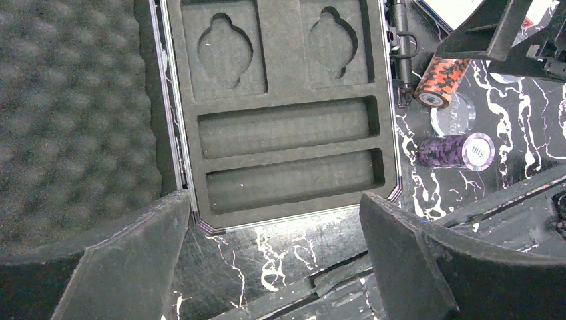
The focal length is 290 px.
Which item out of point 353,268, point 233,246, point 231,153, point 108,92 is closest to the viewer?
point 108,92

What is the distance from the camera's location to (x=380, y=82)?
0.929 feet

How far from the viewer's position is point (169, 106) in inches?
9.78

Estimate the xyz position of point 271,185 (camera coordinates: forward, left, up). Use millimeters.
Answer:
(292, 6, -22)

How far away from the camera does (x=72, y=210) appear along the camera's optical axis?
0.21m

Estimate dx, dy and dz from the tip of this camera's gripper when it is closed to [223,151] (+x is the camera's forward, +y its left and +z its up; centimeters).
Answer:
(13.2, 5.1, 2.9)

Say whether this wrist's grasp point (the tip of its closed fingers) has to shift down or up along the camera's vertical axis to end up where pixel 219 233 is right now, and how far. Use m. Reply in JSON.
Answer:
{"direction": "down", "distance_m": 0.046}

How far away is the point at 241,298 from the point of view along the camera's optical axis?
323 mm

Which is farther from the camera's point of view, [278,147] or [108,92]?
[278,147]

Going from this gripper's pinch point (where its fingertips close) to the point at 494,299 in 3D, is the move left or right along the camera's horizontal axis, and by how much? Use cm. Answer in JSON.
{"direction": "right", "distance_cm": 4.5}

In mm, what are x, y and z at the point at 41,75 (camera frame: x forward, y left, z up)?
(199, 166, 62)

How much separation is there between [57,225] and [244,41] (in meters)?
0.21

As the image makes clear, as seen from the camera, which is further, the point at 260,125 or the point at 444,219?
the point at 444,219

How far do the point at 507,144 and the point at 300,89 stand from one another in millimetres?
308

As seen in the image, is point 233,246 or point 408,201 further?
point 408,201

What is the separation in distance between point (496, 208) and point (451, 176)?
8.6cm

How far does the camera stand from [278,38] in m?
0.26

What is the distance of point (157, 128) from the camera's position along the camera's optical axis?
0.823ft

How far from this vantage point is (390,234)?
0.354 ft

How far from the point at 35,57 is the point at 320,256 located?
0.32 metres

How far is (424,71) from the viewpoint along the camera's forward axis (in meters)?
0.35

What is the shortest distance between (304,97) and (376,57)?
84mm

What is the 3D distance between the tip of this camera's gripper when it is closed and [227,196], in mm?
144

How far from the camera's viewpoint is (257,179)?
289 millimetres

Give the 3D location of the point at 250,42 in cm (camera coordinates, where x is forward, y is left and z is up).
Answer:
(26.7, 2.5, 11.2)

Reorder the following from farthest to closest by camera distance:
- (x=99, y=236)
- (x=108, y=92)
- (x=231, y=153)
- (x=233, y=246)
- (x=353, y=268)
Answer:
(x=353, y=268) → (x=233, y=246) → (x=231, y=153) → (x=108, y=92) → (x=99, y=236)

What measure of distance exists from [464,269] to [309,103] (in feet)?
0.78
